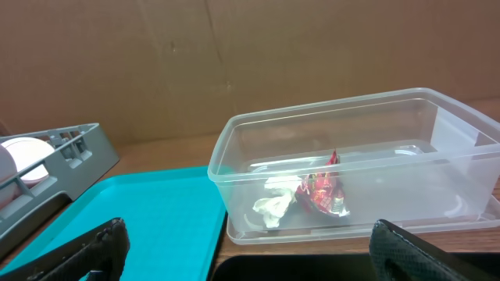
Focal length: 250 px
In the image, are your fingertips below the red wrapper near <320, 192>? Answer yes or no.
Yes.
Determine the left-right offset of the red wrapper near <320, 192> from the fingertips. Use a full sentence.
Measured left/right from the fingertips, the red wrapper near <320, 192> sits 8 centimeters to the right.
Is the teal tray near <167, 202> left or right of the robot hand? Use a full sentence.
To reach the teal tray near <167, 202>, the hand has to go left.
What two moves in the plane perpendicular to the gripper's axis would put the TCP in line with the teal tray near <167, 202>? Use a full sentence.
In the gripper's frame, pointing the fingers straight at the teal tray near <167, 202> calls for a shift of 14 centimeters to the left and 21 centimeters down.
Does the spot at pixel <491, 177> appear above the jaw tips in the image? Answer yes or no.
Yes.
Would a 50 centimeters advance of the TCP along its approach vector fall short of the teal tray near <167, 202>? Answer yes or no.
no
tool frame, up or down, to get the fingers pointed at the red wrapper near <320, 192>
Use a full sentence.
To aim directly at the red wrapper near <320, 192>, the end effector must shift, in its own frame, down.
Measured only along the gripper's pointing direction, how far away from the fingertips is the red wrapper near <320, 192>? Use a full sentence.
Measured along the approach axis, the fingertips are short of the red wrapper near <320, 192> by 16 centimeters.
